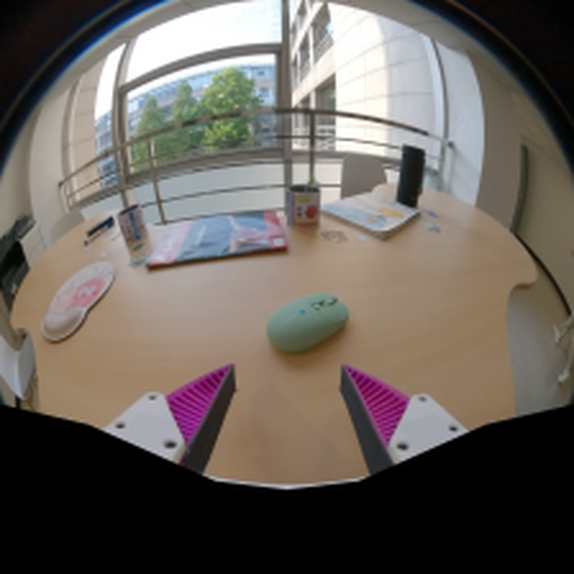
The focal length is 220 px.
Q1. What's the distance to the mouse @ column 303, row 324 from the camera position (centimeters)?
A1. Approximately 23 centimeters

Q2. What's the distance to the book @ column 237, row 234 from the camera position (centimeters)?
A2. Approximately 45 centimeters

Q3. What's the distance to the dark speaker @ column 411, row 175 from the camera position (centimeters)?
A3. Approximately 57 centimeters

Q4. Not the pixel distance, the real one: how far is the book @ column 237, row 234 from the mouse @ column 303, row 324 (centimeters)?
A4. Approximately 29 centimeters

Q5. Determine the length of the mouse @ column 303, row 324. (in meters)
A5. Approximately 0.09 meters

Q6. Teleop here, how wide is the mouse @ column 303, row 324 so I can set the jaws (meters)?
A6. Approximately 0.05 meters

